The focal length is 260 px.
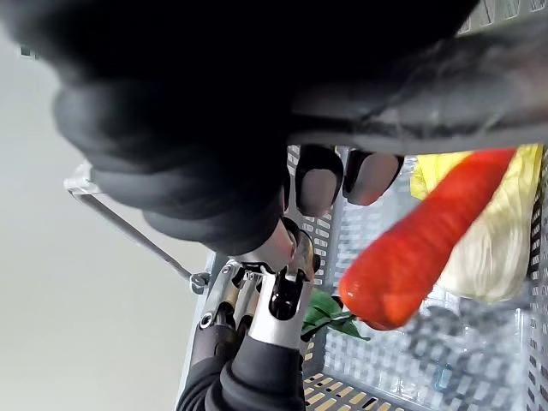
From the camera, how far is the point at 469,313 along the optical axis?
25.6 centimetres

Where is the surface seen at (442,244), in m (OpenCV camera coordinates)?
(0.103, 0.017, 0.153)

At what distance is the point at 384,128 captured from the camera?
0.07 metres

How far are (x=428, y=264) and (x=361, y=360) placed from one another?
0.22 m

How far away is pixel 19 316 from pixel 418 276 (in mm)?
908

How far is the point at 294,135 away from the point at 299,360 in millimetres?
125

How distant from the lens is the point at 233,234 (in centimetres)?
8.3

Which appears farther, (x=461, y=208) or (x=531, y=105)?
(x=461, y=208)

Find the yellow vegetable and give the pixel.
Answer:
(492,248)

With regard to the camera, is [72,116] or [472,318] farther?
[472,318]

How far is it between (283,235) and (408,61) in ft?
0.23

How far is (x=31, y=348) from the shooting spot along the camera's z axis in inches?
26.14

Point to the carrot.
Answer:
(419, 248)

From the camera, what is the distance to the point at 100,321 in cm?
78.0

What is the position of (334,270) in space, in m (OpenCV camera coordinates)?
(0.095, 0.077, 0.366)

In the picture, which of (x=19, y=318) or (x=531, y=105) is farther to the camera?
(x=19, y=318)

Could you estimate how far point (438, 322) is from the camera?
274 millimetres

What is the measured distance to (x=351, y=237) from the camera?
361 millimetres

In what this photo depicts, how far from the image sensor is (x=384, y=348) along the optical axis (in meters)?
0.30
